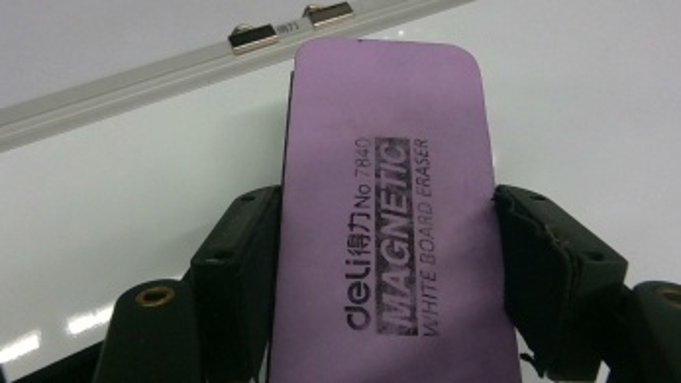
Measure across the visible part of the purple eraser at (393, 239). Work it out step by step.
True size ≈ 4.4 cm
Opposite edges: (281, 239), (499, 239)
Size in the image = 499 − 281 = 218 px
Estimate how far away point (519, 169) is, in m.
0.154
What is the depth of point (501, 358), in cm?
7.9
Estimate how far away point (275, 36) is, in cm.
17.2
